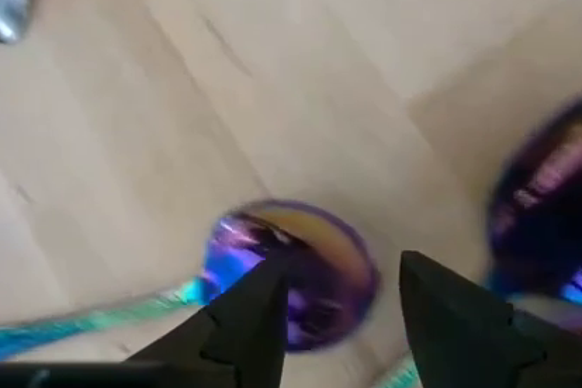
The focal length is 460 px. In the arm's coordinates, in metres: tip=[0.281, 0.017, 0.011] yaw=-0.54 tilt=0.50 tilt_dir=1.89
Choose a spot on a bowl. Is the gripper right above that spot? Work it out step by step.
Bowl: at (300, 269)
Going straight down, the gripper lands at: (373, 252)
Offset right in the image ≈ -0.014 m
Offset up in the image ≈ -0.002 m
Image right, in the arm's axes = (cos(yaw), sin(yaw)) = (cos(-0.54), sin(-0.54)) = (0.858, -0.514)
Image up, in the arm's axes = (-sin(yaw), cos(yaw)) = (0.514, 0.858)
Move = offset right · image right + offset up · image up = -0.014 · (0.858, -0.514) + (-0.002) · (0.514, 0.858) = (-0.013, 0.005) m
New position = tip + move = (0.281, 0.017) + (-0.013, 0.005) = (0.268, 0.022) m
Distance to move = √((-0.013)² + 0.005²) = 0.014 m
Lined up (within 0.02 m)? 0.014 < 0.02, so yes
